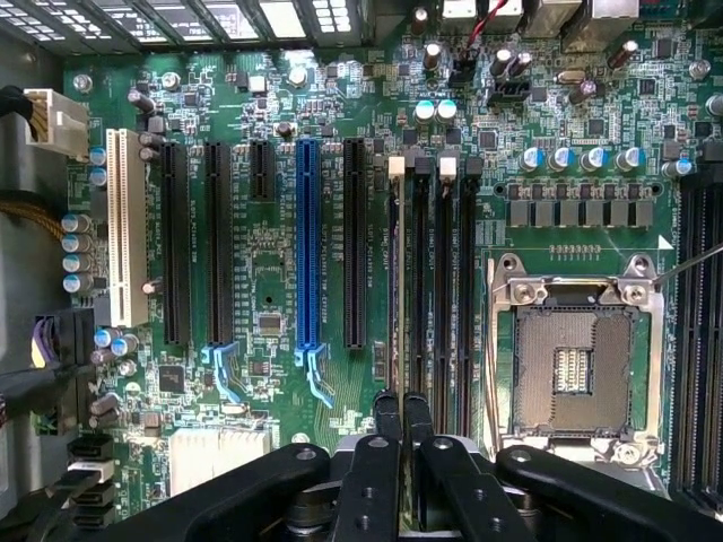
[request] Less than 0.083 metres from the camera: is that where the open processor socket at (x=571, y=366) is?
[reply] nope
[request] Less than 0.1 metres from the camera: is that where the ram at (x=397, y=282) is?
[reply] nope
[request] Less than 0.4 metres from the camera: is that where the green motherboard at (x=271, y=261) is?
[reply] yep
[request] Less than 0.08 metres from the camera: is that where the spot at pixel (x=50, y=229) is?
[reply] nope
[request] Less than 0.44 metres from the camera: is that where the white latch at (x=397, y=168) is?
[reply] yep
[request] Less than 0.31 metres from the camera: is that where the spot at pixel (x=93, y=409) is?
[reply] yep
